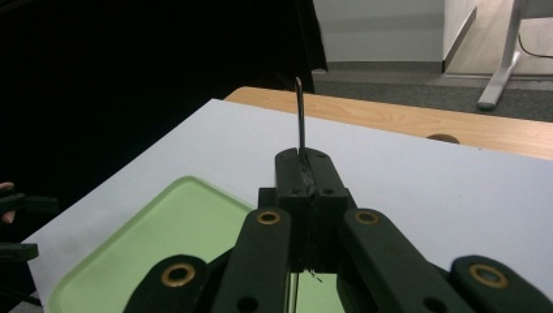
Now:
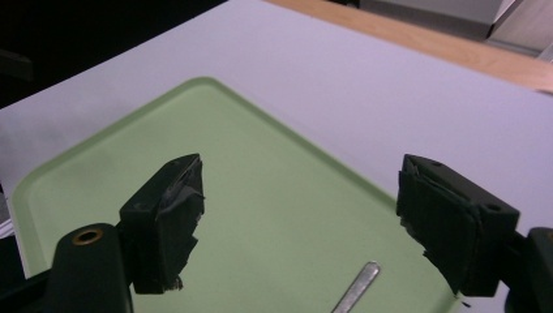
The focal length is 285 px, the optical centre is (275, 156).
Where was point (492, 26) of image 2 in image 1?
[443, 63]
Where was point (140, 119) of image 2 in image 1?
[139, 220]
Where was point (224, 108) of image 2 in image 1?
[202, 199]
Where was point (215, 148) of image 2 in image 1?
[197, 233]
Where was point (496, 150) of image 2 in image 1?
[400, 192]
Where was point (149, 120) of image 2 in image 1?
[146, 220]
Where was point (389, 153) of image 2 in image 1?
hidden
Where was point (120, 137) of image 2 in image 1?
[125, 239]
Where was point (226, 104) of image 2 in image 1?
[203, 196]
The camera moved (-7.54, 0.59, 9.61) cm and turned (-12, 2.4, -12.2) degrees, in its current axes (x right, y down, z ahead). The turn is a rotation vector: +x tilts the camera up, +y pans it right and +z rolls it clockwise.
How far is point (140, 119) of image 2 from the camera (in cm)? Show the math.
Match in image 1: (139, 220)
Lens distortion: small
With the camera's turn undone = (139, 220) rotated by (12, -2.4, 12.2) degrees = (122, 129)
Parallax in x = 122 − 140 = -18 px
Pixels from centre = 122 − 275 = -153 px
Depth = (focal length × move right − pixels from centre × move ahead) / parallax = (285 × (-7.54) − (-153) × 9.61) / (-18) = (-2148.9 − (-1470.33)) / (-18) = -678.57 / (-18) = 37.7 cm
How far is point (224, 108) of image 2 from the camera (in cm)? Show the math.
Match in image 1: (202, 199)
Lens distortion: small
With the camera's turn undone = (202, 199) rotated by (12, -2.4, 12.2) degrees = (188, 122)
Parallax in x = 188 − 224 = -36 px
Pixels from centre = 188 − 275 = -87 px
Depth = (focal length × move right − pixels from centre × move ahead) / parallax = (285 × (-7.54) − (-87) × 9.61) / (-36) = (-2148.9 − (-836.07)) / (-36) = -1312.83 / (-36) = 36.5 cm
